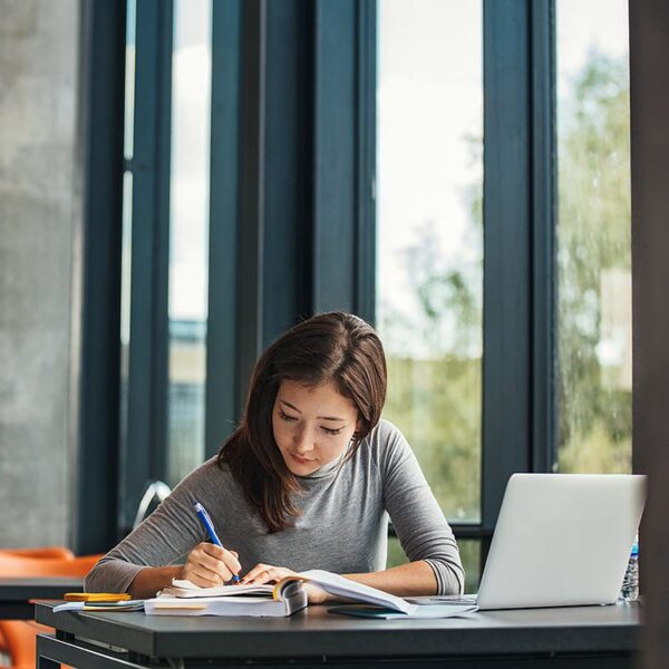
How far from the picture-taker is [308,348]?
2348mm

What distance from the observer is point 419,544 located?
2.37m

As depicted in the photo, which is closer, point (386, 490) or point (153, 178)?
point (386, 490)

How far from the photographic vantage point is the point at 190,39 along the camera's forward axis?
507cm

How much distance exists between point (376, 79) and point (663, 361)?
353 centimetres

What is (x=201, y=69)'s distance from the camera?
500 centimetres

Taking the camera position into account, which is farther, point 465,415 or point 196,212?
point 196,212

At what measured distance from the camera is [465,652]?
150 centimetres

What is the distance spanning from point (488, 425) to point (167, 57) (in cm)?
245

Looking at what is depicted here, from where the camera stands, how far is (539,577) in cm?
180

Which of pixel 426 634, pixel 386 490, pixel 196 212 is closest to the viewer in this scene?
pixel 426 634

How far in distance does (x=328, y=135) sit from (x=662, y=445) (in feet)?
11.5

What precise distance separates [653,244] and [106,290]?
15.5 feet

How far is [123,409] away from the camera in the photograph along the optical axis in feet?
16.8

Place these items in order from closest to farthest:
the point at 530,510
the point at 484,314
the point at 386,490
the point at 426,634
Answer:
the point at 426,634 < the point at 530,510 < the point at 386,490 < the point at 484,314

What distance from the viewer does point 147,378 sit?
511 centimetres

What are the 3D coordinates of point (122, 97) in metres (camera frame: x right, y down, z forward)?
(-0.90, -1.01, 5.18)

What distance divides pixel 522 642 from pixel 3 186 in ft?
12.9

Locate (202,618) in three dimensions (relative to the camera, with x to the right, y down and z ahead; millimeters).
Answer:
(-172, 370, 1587)

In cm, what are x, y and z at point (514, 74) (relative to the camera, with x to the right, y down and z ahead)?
(53, -76, 355)

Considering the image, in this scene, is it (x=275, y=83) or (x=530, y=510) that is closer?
(x=530, y=510)

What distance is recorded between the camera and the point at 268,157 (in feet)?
13.6

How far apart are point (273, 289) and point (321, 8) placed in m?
0.95
